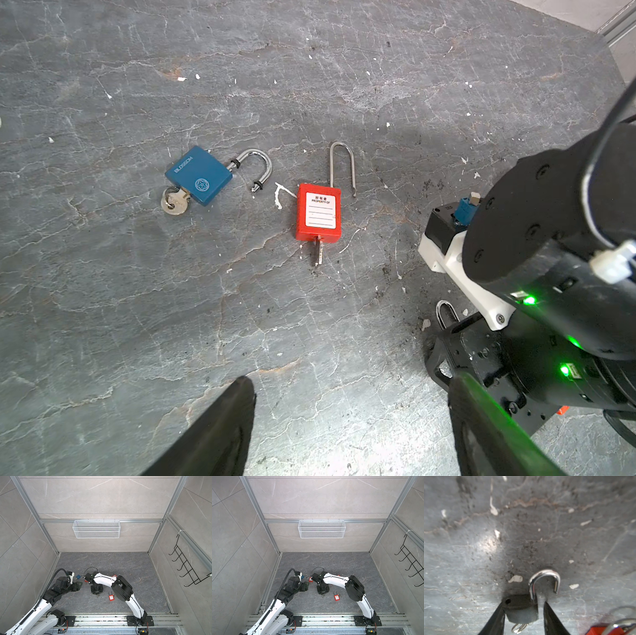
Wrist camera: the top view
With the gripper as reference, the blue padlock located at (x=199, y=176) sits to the left.
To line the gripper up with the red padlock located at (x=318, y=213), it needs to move 1.1 inches to the left.
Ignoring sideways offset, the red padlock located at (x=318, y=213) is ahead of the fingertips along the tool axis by 6.7 inches.
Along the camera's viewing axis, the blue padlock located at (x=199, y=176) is 9.0 inches out.
